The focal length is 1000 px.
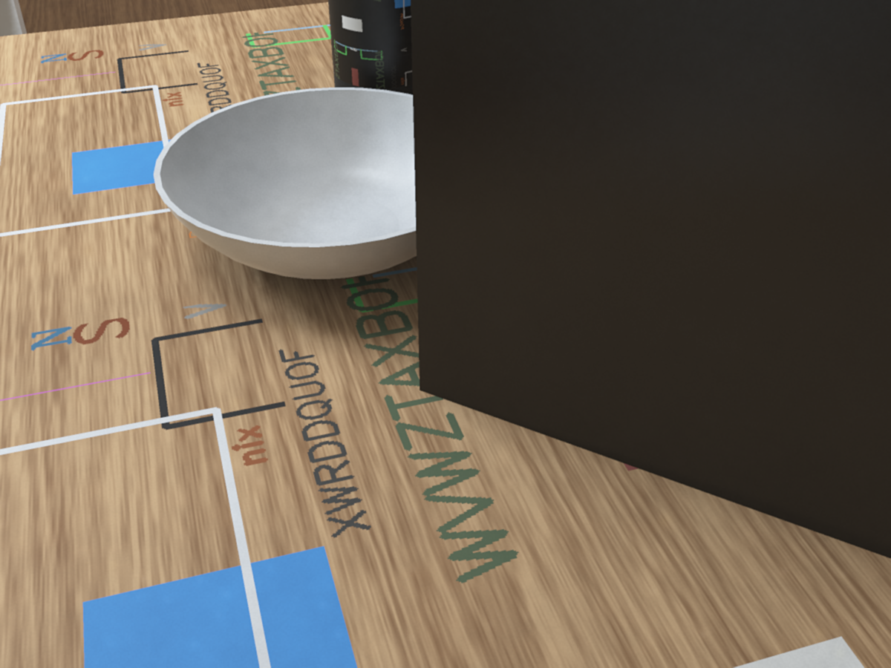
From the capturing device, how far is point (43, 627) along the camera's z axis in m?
0.328

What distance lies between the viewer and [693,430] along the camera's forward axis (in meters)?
0.363

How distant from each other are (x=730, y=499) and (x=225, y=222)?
28.5cm

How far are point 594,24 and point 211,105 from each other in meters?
0.408

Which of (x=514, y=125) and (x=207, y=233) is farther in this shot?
(x=207, y=233)

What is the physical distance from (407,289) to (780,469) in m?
0.200

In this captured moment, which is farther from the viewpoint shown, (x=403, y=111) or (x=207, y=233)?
(x=403, y=111)

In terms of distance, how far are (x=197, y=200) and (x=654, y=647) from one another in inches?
12.42

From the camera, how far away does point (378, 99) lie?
558 mm

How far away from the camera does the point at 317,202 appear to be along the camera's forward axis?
1.777 ft

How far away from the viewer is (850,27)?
10.36 inches

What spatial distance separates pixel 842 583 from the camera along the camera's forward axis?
0.342m

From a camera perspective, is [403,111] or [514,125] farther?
[403,111]

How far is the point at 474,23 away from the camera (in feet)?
1.038

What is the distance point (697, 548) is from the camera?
1.163 feet

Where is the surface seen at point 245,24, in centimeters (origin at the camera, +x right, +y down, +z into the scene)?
(-15.3, -23.6, 76.5)

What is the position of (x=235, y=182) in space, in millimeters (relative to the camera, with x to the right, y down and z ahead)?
(-112, -81, 536)

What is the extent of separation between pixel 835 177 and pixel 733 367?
7.8 centimetres

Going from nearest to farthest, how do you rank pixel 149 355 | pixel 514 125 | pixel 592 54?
pixel 592 54, pixel 514 125, pixel 149 355

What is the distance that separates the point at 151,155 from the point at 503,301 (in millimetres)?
310

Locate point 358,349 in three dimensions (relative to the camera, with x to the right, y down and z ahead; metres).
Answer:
(-0.038, 0.007, 0.445)

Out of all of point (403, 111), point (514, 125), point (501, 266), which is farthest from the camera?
point (403, 111)

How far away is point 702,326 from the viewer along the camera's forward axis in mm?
336
